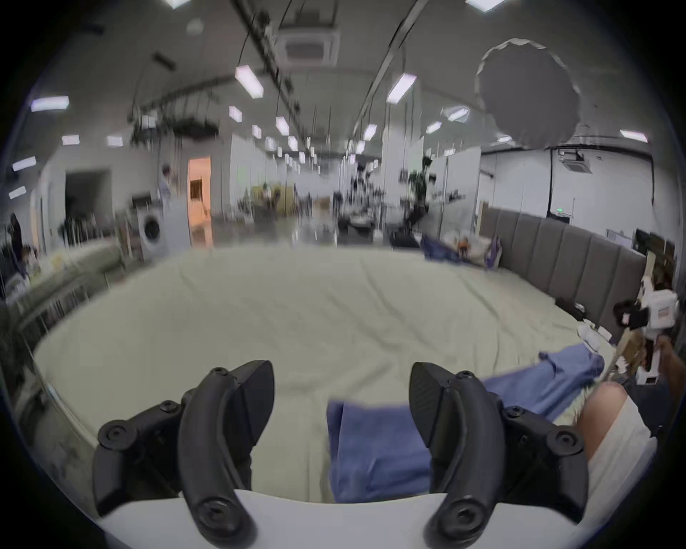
Between the spot at pixel (x=188, y=143) and the spot at pixel (x=447, y=258), the one more in the foreground is the spot at pixel (x=447, y=258).
Between the spot at pixel (x=189, y=331) and the spot at pixel (x=282, y=236), the one more in the foreground is the spot at pixel (x=189, y=331).
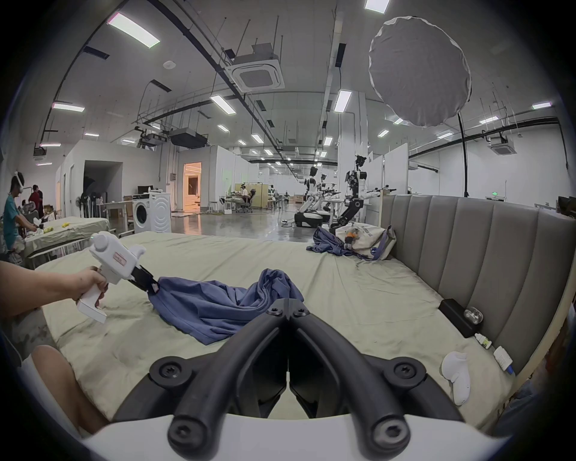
Between the spot at pixel (x=185, y=96) and the spot at pixel (x=325, y=155), the one more in the foreground is the spot at pixel (x=185, y=96).
Between the spot at pixel (x=306, y=305) and the spot at pixel (x=295, y=122), the one more in the foreground is the spot at pixel (x=306, y=305).
